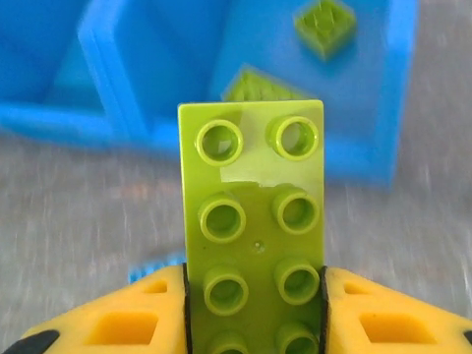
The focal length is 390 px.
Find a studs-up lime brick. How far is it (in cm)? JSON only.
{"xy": [252, 154], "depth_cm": 8.2}
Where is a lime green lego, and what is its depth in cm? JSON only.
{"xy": [252, 86], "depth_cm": 27.3}
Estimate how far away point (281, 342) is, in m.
0.083
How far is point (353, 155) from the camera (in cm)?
19.6
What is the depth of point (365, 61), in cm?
27.2
